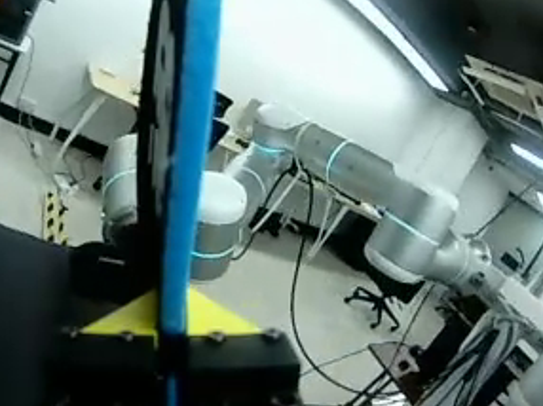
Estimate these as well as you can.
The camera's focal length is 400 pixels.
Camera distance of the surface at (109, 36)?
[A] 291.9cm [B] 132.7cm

A

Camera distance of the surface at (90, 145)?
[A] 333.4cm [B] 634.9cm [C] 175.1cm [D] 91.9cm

A

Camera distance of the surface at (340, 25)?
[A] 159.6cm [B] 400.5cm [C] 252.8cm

B

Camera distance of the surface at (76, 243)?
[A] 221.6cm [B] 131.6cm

A

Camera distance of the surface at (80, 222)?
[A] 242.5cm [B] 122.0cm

A

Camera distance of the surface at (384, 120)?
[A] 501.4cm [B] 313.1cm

A

